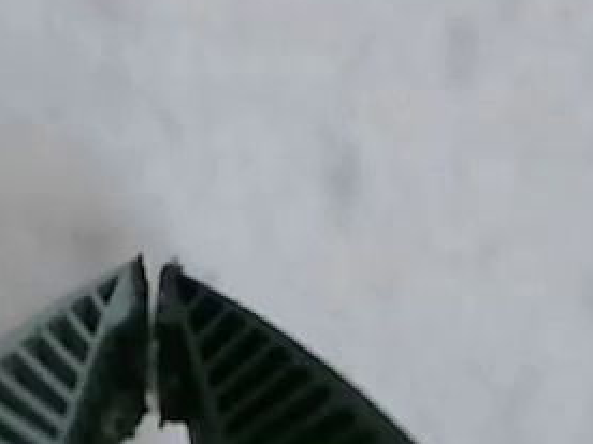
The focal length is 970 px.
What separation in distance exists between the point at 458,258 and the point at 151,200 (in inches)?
1.69

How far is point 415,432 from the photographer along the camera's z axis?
0.453 feet

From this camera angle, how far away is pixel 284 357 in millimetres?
112

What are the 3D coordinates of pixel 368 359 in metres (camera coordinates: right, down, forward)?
(0.010, 0.019, 0.137)

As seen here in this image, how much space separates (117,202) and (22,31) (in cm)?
2.8

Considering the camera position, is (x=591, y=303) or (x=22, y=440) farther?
(x=591, y=303)

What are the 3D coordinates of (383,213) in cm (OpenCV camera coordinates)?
(1.2, -0.1, 13.6)

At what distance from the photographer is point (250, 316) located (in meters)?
0.117

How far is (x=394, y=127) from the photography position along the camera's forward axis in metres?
0.134

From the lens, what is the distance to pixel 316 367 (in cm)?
11.0

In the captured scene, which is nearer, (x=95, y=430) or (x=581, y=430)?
(x=95, y=430)

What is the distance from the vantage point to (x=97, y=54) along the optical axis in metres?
0.135

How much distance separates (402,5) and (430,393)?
0.053 metres

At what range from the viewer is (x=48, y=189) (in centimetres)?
13.7

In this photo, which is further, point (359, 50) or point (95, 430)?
point (359, 50)

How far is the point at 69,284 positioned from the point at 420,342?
0.049 m

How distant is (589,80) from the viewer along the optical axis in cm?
13.3

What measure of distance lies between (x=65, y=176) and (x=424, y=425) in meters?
0.060

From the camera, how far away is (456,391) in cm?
13.7

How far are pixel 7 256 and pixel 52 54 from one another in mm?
30

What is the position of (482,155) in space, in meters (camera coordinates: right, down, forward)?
(0.025, -0.009, 0.135)
